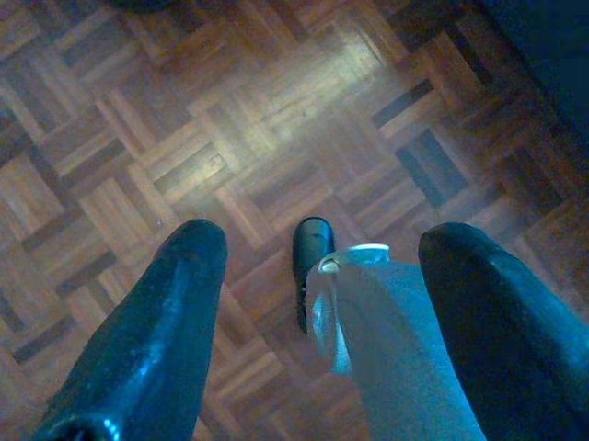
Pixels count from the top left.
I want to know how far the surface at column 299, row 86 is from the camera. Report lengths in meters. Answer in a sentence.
Looking through the camera, the surface at column 299, row 86 is about 0.642 m away.

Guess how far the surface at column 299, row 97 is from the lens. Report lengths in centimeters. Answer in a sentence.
The distance between the lens and the surface at column 299, row 97 is 64.2 cm.

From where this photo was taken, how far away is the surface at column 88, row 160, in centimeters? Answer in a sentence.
The surface at column 88, row 160 appears at a camera distance of 64.5 cm.

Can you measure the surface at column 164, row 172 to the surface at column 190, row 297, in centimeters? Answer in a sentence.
From the surface at column 164, row 172 to the surface at column 190, row 297 it is 62.2 cm.

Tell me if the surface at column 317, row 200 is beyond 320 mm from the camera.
Yes

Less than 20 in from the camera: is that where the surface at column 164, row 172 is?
No

